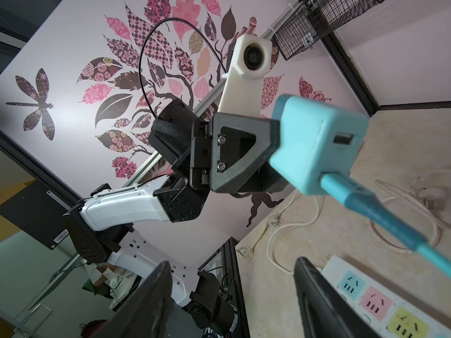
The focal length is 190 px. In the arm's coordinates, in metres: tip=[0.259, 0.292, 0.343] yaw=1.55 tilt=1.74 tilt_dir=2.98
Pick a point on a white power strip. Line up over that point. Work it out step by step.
White power strip: at (380, 304)
Spot straight below the gripper: below the picture
Error right in the picture ~ 0.049 m
Error up in the picture ~ 0.145 m
Picture right, in the arm's axes = (cos(yaw), sin(yaw)) = (cos(1.55), sin(1.55)) = (0.021, 1.000)
Picture up, in the arm's axes = (-sin(yaw), cos(yaw)) = (-1.000, 0.021)
Move = error right * picture right + error up * picture up = 0.049 * (0.021, 1.000) + 0.145 * (-1.000, 0.021) = (-0.144, 0.052) m
Goal = tip + move = (0.259, 0.292) + (-0.144, 0.052) = (0.115, 0.344) m
Distance to move = sqrt((-0.144)**2 + 0.052**2) = 0.153 m
Lined up before moving (within 0.02 m)? 0.153 >= 0.02, so no
